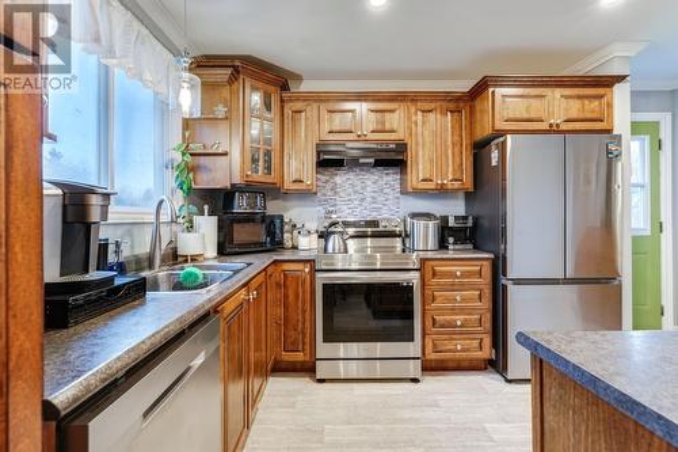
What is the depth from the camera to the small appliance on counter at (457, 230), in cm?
338.7
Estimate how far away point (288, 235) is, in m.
3.479
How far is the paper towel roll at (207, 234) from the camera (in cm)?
268.8
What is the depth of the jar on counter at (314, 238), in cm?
333.6
